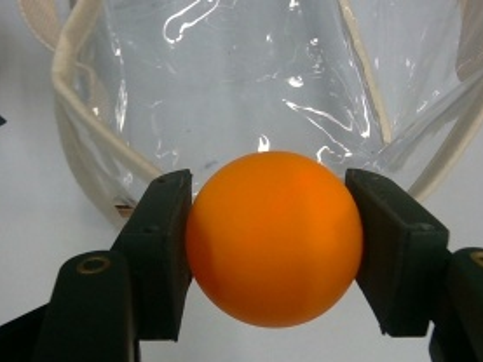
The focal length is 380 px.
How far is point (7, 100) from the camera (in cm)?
34.6
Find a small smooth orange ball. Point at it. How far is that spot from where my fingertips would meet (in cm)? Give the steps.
Where the fingertips would meet: pixel (271, 230), depth ≈ 11.2 cm
Small smooth orange ball: pixel (274, 230), depth ≈ 8.5 cm
Ahead = object depth - fingertip depth = 8.5 - 11.2 = -2.7 cm
Right of the fingertips ≈ -0.2 cm
Down from the fingertips ≈ -0.2 cm
Straight-line distance = sqrt(ahead^2 + right^2 + down^2) = sqrt((-2.7)^2 + (-0.2)^2 + (-0.2)^2) = 2.7 cm
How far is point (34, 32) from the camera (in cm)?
34.7
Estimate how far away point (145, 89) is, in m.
0.344
